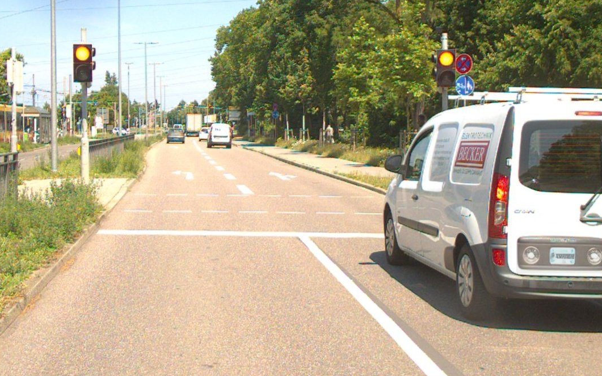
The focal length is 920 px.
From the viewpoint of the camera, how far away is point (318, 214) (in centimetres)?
1660

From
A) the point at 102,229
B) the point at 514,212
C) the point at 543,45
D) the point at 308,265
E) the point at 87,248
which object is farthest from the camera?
the point at 543,45

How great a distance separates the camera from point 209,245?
39.2ft

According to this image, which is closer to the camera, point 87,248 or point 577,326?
point 577,326

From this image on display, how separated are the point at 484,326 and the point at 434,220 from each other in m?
1.68

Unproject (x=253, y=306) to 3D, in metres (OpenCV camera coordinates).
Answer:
(-0.41, 0.99, 8.09)

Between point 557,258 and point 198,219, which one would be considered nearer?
point 557,258

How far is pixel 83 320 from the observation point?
7297 millimetres

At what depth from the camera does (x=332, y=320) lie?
7454 mm

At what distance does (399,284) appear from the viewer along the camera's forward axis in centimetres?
933

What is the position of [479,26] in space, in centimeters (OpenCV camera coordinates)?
(936, -810, 4856)

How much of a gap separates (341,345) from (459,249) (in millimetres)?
1864

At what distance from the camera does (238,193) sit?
2111 centimetres

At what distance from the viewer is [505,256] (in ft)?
23.8

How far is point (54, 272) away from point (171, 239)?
348cm

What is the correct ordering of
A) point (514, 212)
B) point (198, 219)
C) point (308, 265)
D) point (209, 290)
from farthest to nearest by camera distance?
point (198, 219), point (308, 265), point (209, 290), point (514, 212)

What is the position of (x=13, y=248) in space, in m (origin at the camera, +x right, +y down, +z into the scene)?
(-3.26, 0.66, 10.25)

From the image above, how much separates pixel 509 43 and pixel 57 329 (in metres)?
39.3

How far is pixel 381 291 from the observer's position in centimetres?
896

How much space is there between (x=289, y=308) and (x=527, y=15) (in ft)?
132

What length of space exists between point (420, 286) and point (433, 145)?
1357mm

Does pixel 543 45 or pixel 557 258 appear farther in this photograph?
pixel 543 45

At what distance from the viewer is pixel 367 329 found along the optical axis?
7.17 m
